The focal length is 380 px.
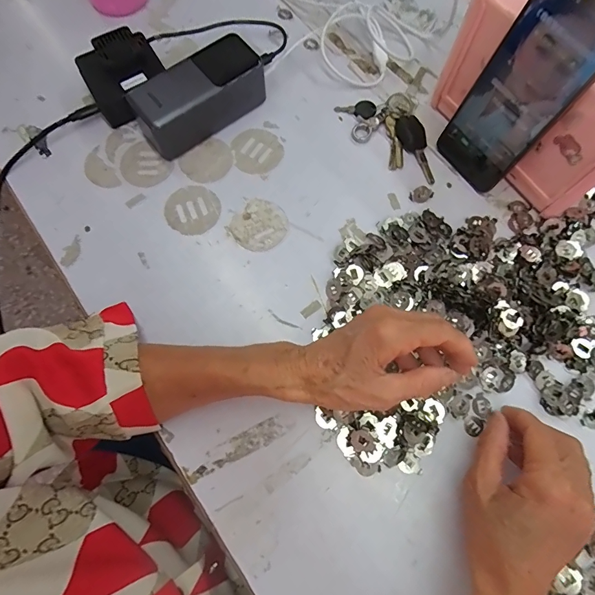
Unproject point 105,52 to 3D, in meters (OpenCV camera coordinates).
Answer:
(-0.198, -0.252, 0.392)

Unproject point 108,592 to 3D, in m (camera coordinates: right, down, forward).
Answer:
(-0.109, 0.171, 0.222)

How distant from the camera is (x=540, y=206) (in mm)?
377

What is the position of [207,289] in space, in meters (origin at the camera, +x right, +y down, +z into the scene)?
(-0.085, -0.008, 0.363)

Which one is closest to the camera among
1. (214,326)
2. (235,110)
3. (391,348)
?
(391,348)

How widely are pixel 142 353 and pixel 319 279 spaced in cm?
16.5

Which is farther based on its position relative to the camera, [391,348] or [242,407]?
[242,407]

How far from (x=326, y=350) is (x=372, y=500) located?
13.7cm

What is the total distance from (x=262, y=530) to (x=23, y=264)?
4.010ft

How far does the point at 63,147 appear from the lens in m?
0.403

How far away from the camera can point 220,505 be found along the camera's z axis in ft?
0.995

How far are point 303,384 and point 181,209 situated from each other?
223mm

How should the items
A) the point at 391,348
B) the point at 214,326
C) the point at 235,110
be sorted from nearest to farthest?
1. the point at 391,348
2. the point at 214,326
3. the point at 235,110

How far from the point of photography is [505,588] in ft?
0.773

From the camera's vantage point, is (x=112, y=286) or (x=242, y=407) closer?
(x=242, y=407)

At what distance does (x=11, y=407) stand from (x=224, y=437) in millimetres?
151

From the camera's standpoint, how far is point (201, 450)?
31.5cm

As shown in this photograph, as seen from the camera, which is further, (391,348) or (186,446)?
(186,446)

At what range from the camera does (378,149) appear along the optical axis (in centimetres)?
40.5

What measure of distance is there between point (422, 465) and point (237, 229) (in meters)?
0.268

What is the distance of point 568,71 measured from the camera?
28.1 cm

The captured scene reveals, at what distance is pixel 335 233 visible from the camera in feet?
1.227

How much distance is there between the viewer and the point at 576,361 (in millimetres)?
335
